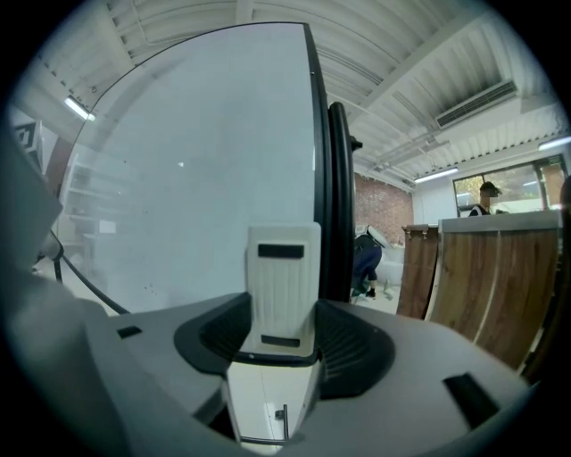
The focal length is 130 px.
From this vantage point, how far off is the eraser at pixel x=283, y=268 (cm)?
approx. 8.6 cm
From this vantage point, how far off is the point at x=284, y=348 (cm)?
approx. 8.3 cm
From this vantage point, how far off is the point at x=314, y=251 (cm)?
approx. 8.3 cm
